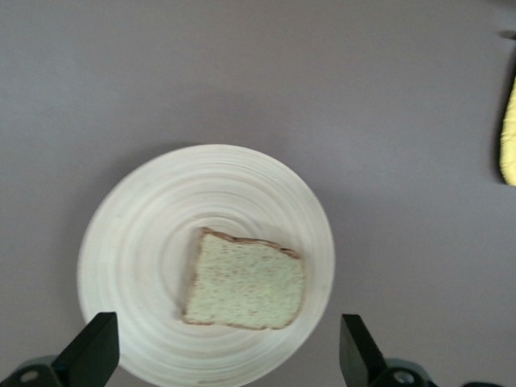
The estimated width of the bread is 14.2 cm.
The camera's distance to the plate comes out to 44.6 cm.
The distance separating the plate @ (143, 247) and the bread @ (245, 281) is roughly 13.1 cm.
